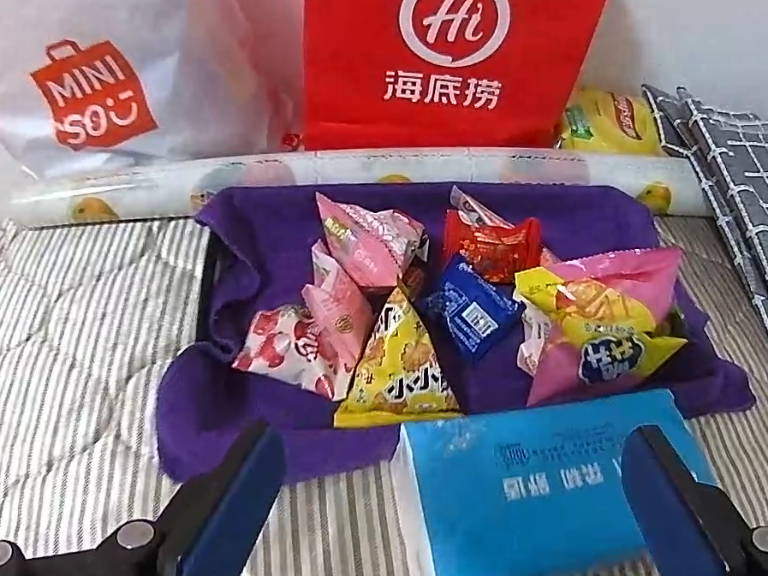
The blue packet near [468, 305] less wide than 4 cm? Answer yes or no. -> No
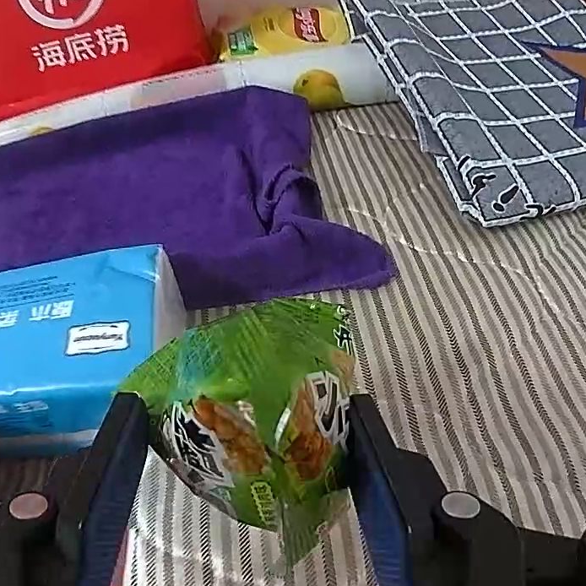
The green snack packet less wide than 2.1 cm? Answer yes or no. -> No
